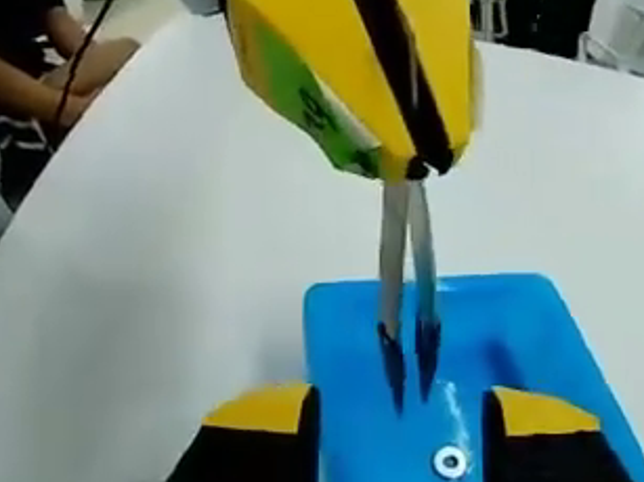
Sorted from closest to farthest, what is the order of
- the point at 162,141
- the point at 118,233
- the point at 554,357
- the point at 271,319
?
the point at 554,357, the point at 271,319, the point at 118,233, the point at 162,141

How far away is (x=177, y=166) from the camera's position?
0.330 m

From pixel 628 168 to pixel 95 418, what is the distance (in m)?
0.526

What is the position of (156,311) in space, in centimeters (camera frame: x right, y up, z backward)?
(-9.3, -4.0, -23.4)

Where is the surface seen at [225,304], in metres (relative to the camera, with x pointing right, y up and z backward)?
(-0.054, -0.036, -0.242)

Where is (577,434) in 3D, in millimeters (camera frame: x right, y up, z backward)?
(52, -44, -77)

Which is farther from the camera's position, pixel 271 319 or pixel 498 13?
pixel 498 13

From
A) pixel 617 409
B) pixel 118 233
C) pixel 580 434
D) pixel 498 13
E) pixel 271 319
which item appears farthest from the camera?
pixel 498 13

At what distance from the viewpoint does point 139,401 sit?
0.634ft

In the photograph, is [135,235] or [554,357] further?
[135,235]

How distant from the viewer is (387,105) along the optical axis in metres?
0.065

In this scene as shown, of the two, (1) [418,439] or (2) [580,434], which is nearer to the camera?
(2) [580,434]

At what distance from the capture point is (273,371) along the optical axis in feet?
0.703

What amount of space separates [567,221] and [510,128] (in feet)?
0.515

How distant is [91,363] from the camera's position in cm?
20.3

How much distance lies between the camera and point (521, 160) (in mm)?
386

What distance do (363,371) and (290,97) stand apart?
16.6 centimetres

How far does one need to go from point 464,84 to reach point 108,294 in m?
0.233

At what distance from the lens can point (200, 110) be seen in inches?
15.72

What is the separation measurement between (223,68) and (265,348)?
14.38 inches

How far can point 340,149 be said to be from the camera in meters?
0.073

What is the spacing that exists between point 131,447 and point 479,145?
377 mm

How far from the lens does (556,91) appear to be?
551 millimetres
